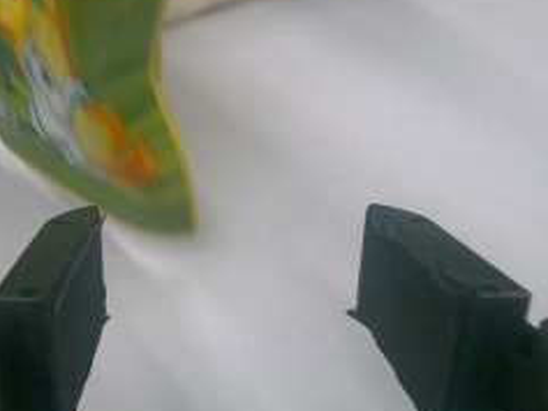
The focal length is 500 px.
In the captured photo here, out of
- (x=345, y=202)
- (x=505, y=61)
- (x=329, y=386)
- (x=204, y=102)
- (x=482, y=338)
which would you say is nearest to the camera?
(x=482, y=338)

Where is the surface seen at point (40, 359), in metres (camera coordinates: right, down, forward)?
(-0.032, 0.021, 0.065)

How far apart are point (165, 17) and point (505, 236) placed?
22.2cm

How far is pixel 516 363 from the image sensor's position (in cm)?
7.5

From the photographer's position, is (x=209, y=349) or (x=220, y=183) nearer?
(x=209, y=349)

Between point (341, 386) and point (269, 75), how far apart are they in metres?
0.176

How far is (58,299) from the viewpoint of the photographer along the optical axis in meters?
0.067

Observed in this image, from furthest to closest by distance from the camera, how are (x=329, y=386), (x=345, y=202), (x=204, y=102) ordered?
1. (x=204, y=102)
2. (x=345, y=202)
3. (x=329, y=386)

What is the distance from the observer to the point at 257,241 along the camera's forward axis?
20.2 centimetres

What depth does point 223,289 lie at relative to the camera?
7.27 inches

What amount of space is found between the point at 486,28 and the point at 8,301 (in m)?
0.337

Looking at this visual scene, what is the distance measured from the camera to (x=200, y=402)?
0.156 meters

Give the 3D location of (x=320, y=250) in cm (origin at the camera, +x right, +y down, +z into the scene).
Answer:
(1.7, 1.8, 20.2)

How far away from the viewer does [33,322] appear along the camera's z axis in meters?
0.064

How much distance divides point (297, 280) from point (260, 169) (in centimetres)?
6.1

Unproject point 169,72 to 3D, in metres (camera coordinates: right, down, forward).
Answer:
(-0.059, -0.075, 0.278)

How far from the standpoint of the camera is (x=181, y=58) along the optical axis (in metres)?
0.288

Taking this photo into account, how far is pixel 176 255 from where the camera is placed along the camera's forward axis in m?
0.193

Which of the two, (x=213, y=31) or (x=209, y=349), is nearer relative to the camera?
(x=209, y=349)

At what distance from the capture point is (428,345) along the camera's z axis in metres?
0.083

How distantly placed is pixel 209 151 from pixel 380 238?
152 mm

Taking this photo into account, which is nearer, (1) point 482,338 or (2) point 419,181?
(1) point 482,338

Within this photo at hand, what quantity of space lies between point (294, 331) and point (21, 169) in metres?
0.143
